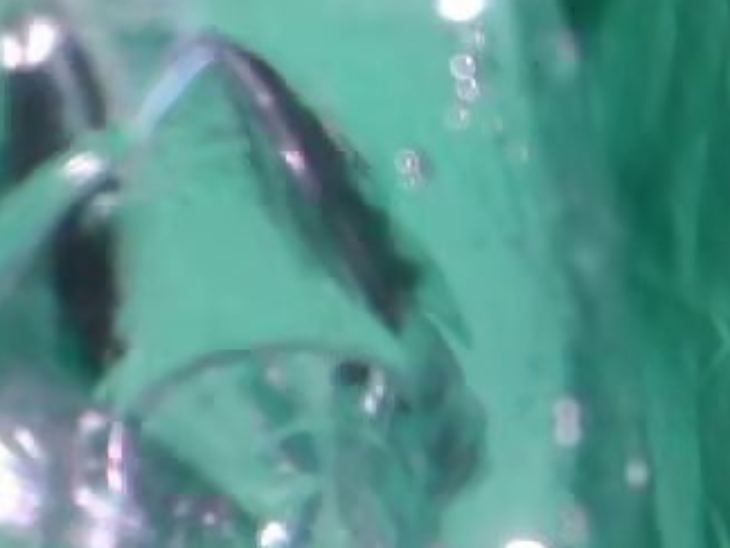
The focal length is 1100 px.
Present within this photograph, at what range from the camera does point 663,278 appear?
0.426 metres

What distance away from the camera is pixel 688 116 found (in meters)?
0.417

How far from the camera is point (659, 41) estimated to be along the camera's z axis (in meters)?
0.420

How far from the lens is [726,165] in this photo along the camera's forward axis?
0.413 meters

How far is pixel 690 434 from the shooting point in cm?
42.6

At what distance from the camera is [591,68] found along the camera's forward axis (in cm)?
43.3
